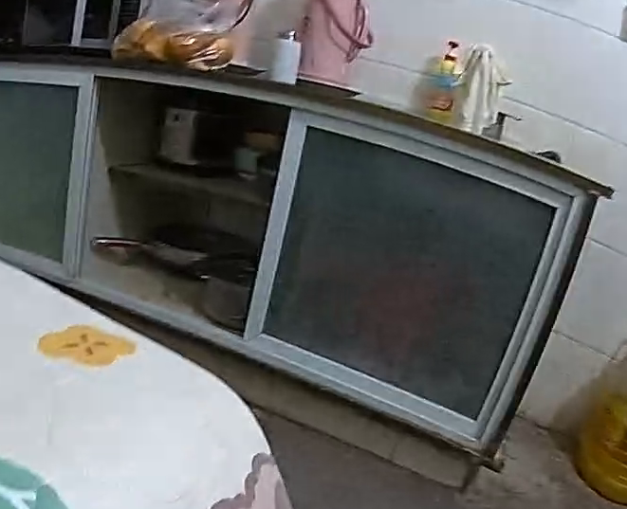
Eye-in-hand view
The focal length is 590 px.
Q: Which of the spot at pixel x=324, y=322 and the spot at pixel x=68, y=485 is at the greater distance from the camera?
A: Ranking the spot at pixel x=324, y=322 and the spot at pixel x=68, y=485 by depth, the farther comes out as the spot at pixel x=324, y=322.
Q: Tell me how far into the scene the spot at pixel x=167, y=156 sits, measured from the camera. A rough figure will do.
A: From where the picture was taken, the spot at pixel x=167, y=156 is about 1.6 m away.
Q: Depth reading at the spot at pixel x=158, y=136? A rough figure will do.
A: The estimated depth of the spot at pixel x=158, y=136 from the camera is 1.6 m.
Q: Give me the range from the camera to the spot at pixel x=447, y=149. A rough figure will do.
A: From the lens, the spot at pixel x=447, y=149 is about 1.1 m away.
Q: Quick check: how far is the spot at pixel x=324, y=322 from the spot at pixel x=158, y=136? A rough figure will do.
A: The real-world distance between the spot at pixel x=324, y=322 and the spot at pixel x=158, y=136 is approximately 0.8 m.
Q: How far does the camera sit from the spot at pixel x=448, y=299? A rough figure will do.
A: The spot at pixel x=448, y=299 appears at a camera distance of 1.2 m.
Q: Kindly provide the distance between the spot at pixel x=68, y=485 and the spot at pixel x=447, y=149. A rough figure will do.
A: Measured point to point, the spot at pixel x=68, y=485 and the spot at pixel x=447, y=149 are 1.0 m apart.
